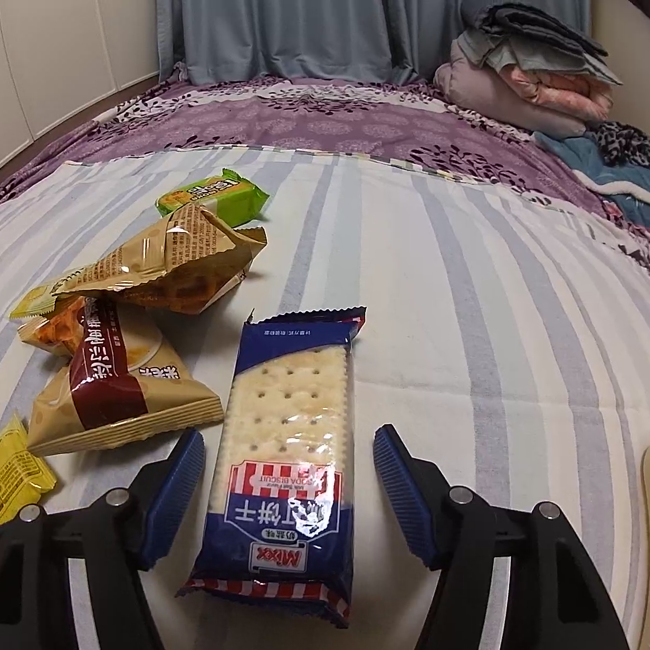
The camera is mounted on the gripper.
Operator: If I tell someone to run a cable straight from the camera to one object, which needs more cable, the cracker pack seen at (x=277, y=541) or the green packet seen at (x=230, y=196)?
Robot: the green packet
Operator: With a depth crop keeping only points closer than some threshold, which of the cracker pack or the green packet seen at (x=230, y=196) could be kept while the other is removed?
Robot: the cracker pack
